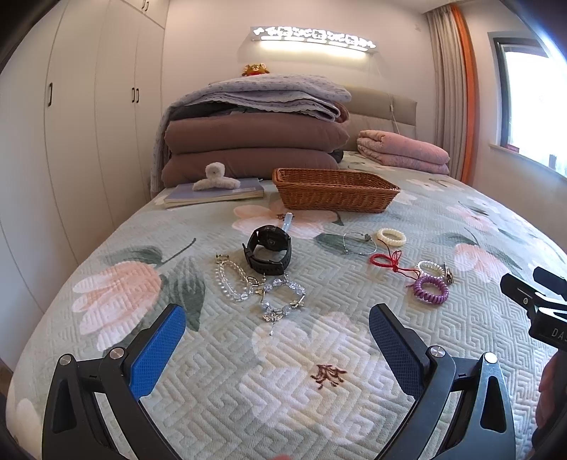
**Question:** I want to know how far the spot at pixel (256,321) is from the camera. (in centimetres)
**Answer:** Approximately 21 centimeters

**Question:** So how far away from us is the spot at pixel (206,126) in this picture, in centimetres?
**Answer:** Approximately 61 centimeters

**Question:** From this vantage point, how far off is the spot at pixel (110,186), in centimetres?
**Answer:** Approximately 105 centimeters

